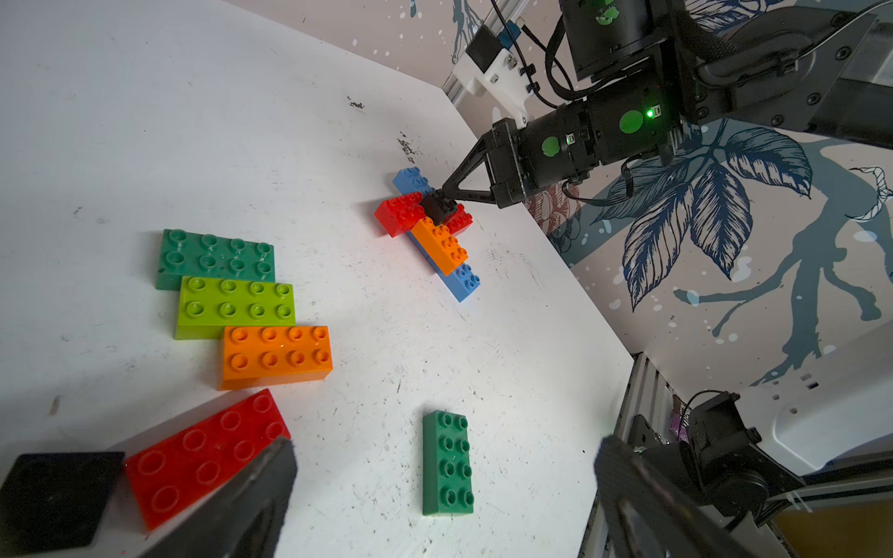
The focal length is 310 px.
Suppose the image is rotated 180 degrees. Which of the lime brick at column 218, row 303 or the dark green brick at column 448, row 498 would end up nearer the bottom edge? the lime brick
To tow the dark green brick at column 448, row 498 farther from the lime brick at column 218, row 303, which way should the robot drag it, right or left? right
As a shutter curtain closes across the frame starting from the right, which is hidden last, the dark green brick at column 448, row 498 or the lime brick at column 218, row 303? the lime brick
